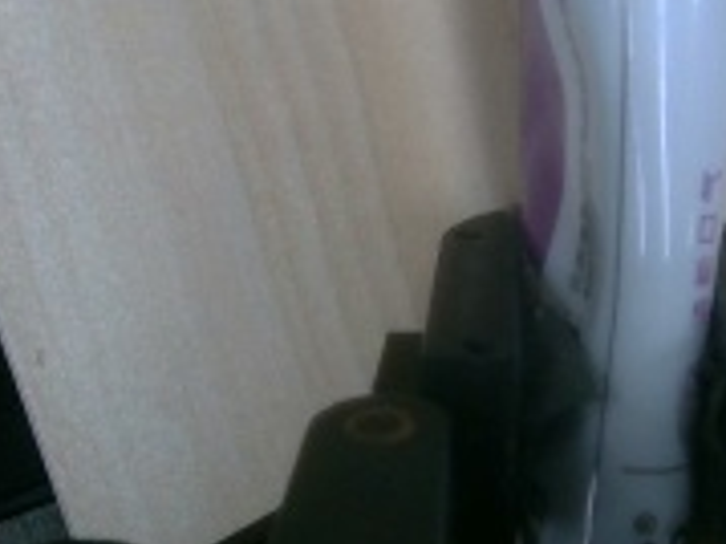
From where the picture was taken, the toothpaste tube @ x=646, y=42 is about 0.070 meters away.
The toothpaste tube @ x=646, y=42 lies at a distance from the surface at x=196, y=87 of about 0.064 meters.
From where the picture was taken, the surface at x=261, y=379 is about 0.126 meters away.
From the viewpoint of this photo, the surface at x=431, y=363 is 0.073 meters away.
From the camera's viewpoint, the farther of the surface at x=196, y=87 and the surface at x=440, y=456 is the surface at x=196, y=87.
